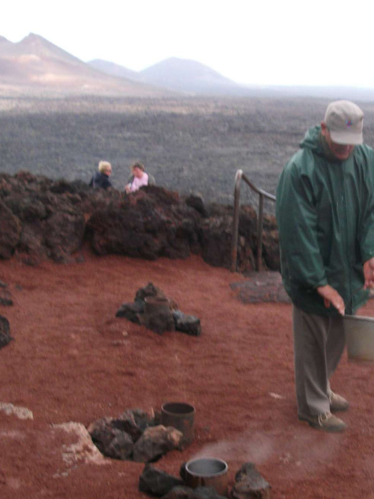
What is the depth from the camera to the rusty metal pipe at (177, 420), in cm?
514.8
